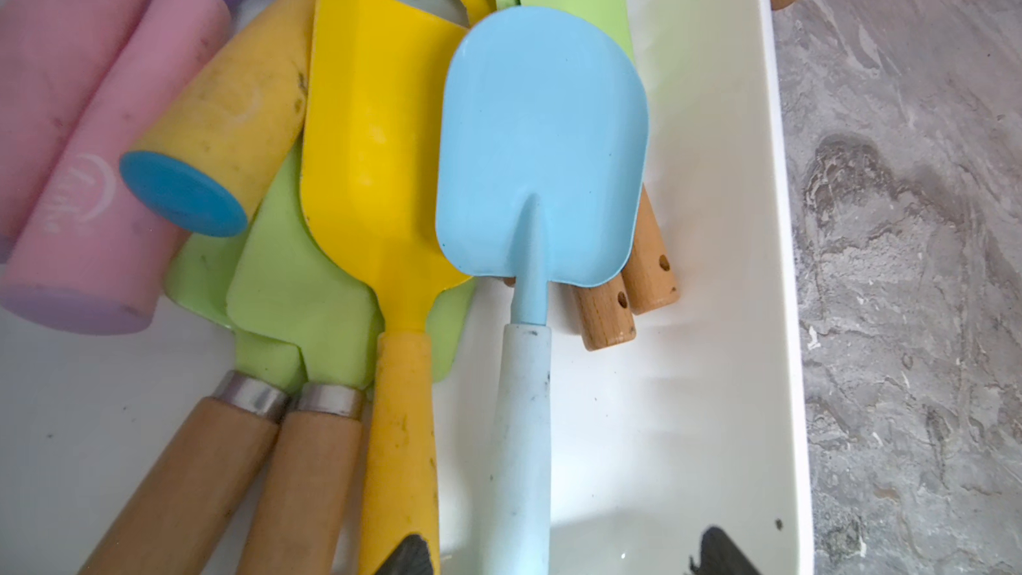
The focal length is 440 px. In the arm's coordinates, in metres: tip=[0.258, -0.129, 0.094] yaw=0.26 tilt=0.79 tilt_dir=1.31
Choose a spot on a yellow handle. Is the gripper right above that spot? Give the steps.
Yellow handle: pixel (401, 466)
Spot straight below the gripper: (509, 511)
Gap right in the image ≈ -0.029 m
Gap up in the image ≈ 0.012 m
Image right, in the arm's axes = (cos(yaw), sin(yaw)) = (cos(0.26), sin(0.26)) = (0.966, 0.257)
Image up, in the arm's axes = (-sin(yaw), cos(yaw)) = (-0.257, 0.966)
Move = gap right · image right + gap up · image up = -0.029 · (0.966, 0.257) + 0.012 · (-0.257, 0.966) = (-0.031, 0.004) m
Target = tip + move = (0.258, -0.129) + (-0.031, 0.004) = (0.227, -0.125) m
Distance to move = √((-0.031)² + 0.004²) = 0.031 m
Lined up (within 0.02 m)? 0.031 ≥ 0.02, so no
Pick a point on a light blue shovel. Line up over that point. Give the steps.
Light blue shovel: pixel (544, 102)
Spot straight below the gripper: (509, 511)
Gap right in the image ≈ 0.005 m
Gap up in the image ≈ 0.119 m
Image right, in the arm's axes = (cos(yaw), sin(yaw)) = (cos(0.26), sin(0.26)) = (0.966, 0.257)
Image up, in the arm's axes = (-sin(yaw), cos(yaw)) = (-0.257, 0.966)
Move = gap right · image right + gap up · image up = 0.005 · (0.966, 0.257) + 0.119 · (-0.257, 0.966) = (-0.026, 0.116) m
Target = tip + move = (0.258, -0.129) + (-0.026, 0.116) = (0.232, -0.013) m
Distance to move = √((-0.026)² + 0.116²) = 0.119 m
Already lined up (within 0.02 m)? 0.119 ≥ 0.02, so no
